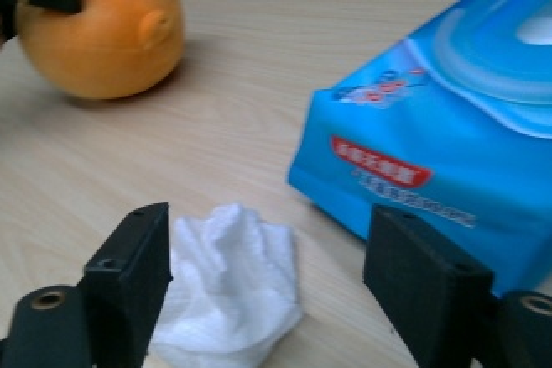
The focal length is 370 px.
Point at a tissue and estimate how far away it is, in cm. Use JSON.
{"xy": [232, 310], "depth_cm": 15.2}
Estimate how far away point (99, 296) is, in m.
0.067
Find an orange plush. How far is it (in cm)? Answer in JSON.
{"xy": [106, 51], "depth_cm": 28.6}
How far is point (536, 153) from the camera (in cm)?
12.2
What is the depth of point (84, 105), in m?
0.356
